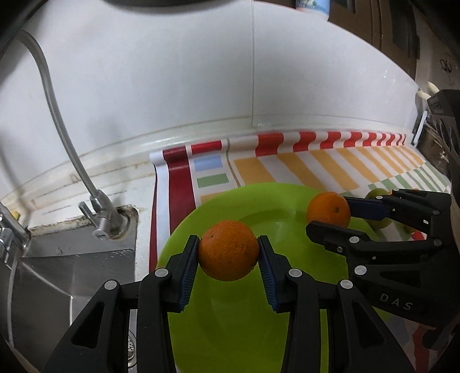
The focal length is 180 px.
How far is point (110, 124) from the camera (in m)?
0.19
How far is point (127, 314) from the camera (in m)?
0.06
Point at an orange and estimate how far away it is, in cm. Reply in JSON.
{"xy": [229, 246], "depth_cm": 9.8}
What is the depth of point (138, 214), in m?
0.20
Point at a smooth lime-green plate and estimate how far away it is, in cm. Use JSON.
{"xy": [227, 329], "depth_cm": 10.5}
